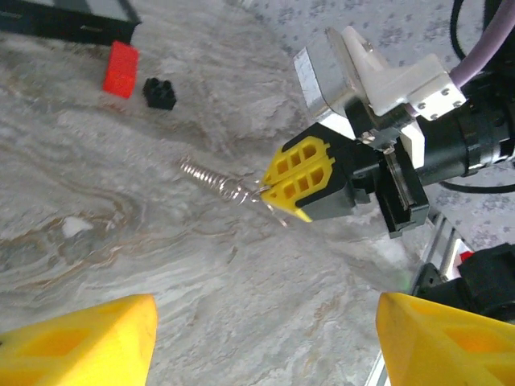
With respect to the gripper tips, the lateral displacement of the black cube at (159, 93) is 12.8 cm to the left.
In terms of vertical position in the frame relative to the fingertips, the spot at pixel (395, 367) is further down.
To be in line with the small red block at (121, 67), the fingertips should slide 16.1 cm to the left.
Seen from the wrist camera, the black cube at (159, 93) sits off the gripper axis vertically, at 1.7 cm up.
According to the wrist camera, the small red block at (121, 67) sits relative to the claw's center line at 4.8 cm up.
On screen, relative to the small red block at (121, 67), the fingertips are lower.
